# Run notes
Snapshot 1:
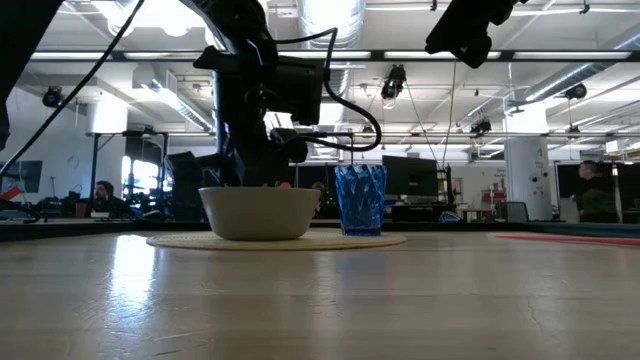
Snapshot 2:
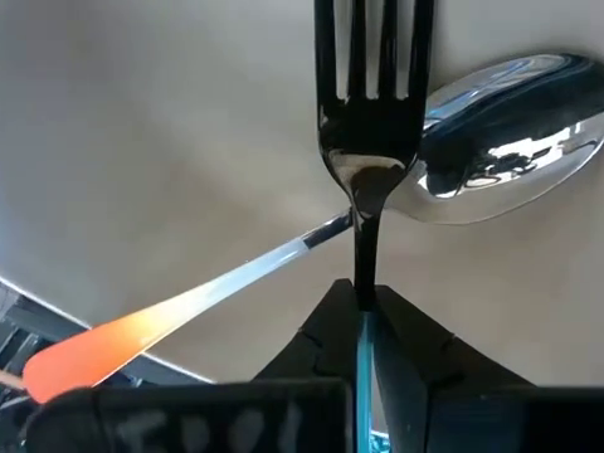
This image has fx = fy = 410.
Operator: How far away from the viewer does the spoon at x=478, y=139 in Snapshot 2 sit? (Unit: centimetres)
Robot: 10.0cm
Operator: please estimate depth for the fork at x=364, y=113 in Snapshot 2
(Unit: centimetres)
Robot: 9.3cm
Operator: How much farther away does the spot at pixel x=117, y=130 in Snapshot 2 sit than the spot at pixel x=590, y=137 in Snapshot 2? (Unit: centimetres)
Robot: 3.0cm
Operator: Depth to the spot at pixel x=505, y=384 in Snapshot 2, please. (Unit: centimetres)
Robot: 5.7cm
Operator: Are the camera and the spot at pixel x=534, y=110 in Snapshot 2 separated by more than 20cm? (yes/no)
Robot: no
